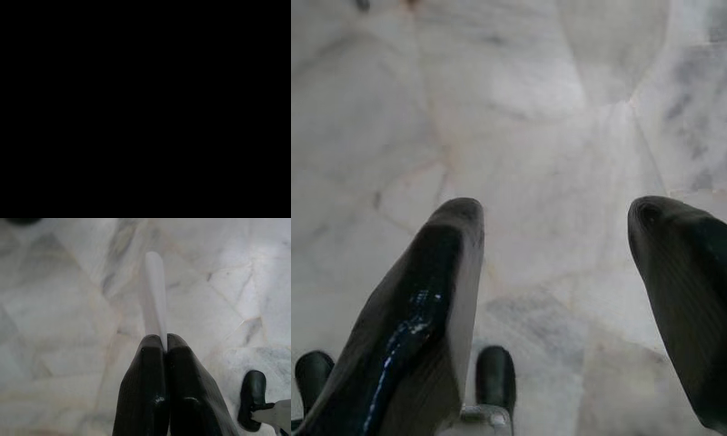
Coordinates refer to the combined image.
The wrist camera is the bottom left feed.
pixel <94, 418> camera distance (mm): 683
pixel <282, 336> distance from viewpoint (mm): 610
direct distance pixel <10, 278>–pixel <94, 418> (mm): 728
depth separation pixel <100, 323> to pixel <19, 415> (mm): 155
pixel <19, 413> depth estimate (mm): 839
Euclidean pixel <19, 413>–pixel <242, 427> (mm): 918
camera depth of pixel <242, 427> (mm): 571
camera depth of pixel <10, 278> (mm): 844
